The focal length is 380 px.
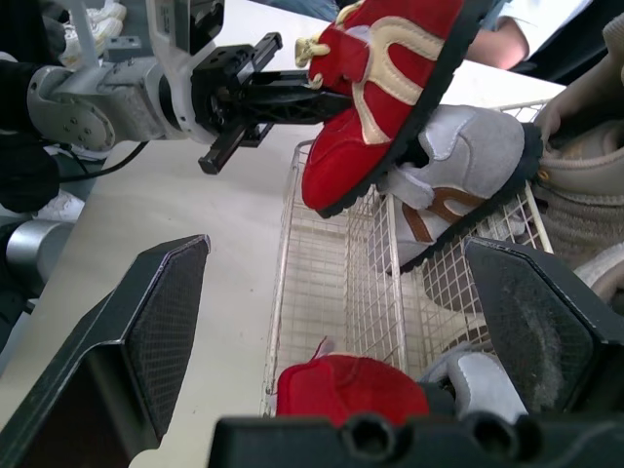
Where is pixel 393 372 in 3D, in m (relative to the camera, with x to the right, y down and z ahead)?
(0.034, 0.060, 0.163)

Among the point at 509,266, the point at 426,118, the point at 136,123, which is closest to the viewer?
the point at 509,266

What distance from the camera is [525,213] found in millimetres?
224

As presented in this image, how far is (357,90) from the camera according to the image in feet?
0.667

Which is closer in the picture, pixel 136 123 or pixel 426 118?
pixel 426 118

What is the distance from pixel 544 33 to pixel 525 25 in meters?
0.052

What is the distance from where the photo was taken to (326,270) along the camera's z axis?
0.346m

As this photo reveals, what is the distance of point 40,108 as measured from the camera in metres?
0.277

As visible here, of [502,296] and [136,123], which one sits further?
[136,123]

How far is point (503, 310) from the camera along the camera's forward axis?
85 millimetres

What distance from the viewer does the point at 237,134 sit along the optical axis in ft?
0.811

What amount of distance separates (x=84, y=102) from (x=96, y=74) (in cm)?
2.8

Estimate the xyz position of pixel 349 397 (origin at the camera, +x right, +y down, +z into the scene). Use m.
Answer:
(0.014, 0.065, 0.150)

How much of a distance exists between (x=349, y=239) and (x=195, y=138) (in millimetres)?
173

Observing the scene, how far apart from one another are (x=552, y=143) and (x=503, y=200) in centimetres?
4.2

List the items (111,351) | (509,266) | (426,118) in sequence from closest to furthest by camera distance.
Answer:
(111,351)
(509,266)
(426,118)

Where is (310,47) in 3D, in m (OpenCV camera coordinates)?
(-0.002, -0.104, 0.212)

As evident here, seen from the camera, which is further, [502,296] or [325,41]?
[325,41]

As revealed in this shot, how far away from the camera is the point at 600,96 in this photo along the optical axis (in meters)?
0.197

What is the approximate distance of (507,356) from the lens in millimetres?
82

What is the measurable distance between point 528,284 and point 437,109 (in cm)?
16.2

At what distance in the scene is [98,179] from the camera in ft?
1.188

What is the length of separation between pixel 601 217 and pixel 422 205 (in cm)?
9.5
